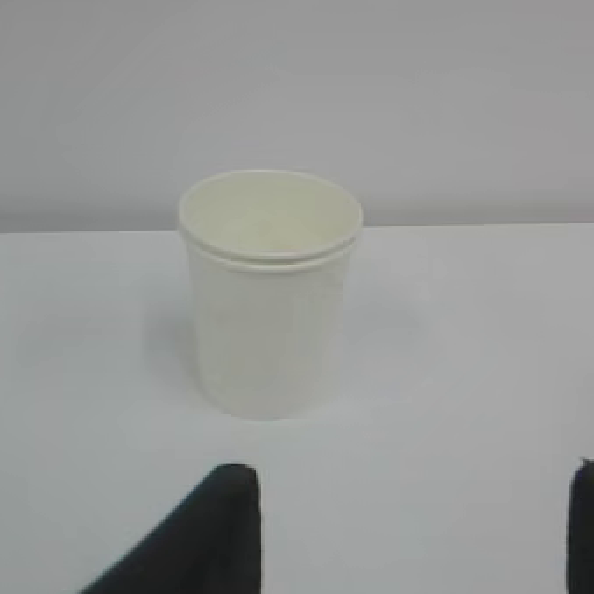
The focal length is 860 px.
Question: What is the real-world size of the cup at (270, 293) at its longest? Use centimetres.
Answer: 10.4

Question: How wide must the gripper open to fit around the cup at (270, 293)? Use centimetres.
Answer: 5.8

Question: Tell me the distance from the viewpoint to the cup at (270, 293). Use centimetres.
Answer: 31.6

